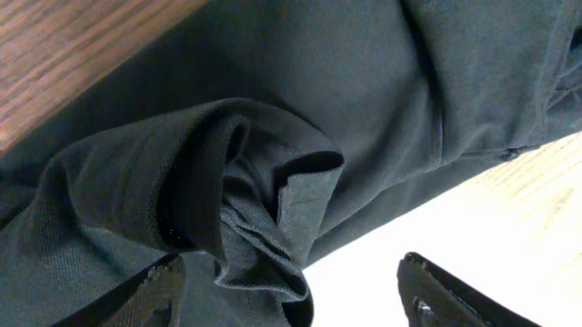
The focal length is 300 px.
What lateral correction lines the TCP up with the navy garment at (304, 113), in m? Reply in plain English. It comes to 0.006m right.
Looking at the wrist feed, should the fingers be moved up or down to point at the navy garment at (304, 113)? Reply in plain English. Up.
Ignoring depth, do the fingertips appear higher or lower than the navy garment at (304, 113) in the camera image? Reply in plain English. In the camera image, the fingertips appear lower than the navy garment at (304, 113).
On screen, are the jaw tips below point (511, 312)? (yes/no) No.
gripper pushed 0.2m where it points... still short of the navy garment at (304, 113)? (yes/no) No.
